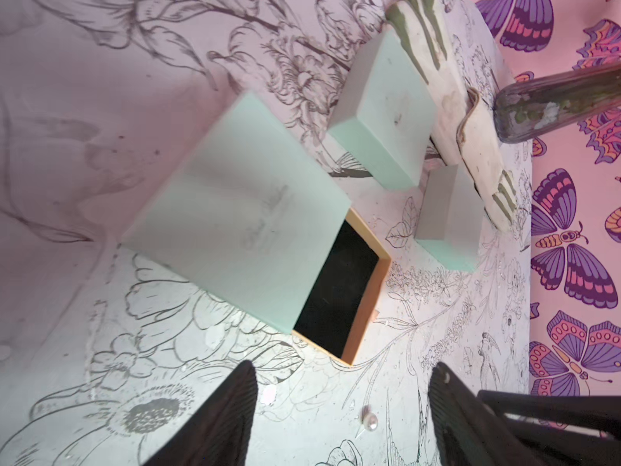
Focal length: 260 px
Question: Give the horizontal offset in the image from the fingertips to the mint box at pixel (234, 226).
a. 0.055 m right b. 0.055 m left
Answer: b.

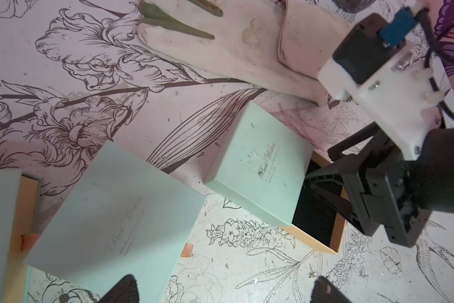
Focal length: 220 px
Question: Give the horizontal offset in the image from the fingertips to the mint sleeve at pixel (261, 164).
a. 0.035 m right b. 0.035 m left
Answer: a.

